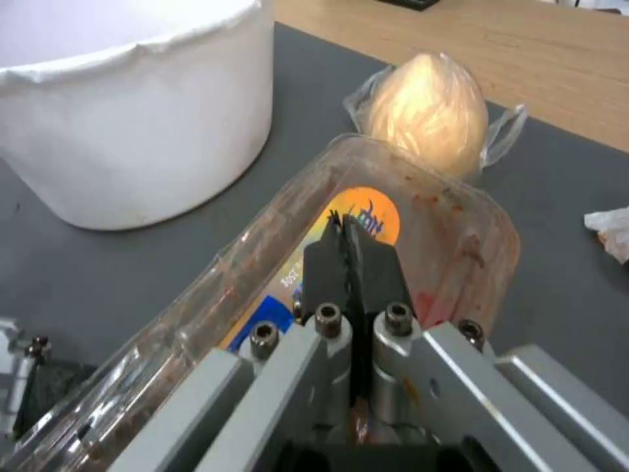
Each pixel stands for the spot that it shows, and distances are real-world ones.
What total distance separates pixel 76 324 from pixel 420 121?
0.224 meters

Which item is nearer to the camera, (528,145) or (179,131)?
(179,131)

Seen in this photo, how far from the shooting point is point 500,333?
0.160 m

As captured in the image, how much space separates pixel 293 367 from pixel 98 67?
0.481 feet

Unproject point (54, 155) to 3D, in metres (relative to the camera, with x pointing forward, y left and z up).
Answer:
(0.175, 0.142, 0.031)

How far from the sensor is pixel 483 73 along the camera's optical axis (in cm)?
32.8

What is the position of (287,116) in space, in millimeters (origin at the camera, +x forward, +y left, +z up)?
(299, 25, 80)

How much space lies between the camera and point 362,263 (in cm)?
11.2

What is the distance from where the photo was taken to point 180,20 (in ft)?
1.085

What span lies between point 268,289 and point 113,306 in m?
0.118

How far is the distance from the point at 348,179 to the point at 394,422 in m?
0.110

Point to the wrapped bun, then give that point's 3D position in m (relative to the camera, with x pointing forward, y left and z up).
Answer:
(429,111), at (0.190, -0.068, 0.054)

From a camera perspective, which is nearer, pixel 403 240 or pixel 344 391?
pixel 344 391

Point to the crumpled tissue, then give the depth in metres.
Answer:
[609, 229], 0.180 metres

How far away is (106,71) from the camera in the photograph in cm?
15.3

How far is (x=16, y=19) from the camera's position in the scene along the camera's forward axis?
10.14 inches

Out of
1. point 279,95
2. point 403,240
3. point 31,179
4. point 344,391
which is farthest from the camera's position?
point 279,95

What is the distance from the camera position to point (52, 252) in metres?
0.226

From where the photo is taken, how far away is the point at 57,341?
0.609 ft

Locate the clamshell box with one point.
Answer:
[453, 223]
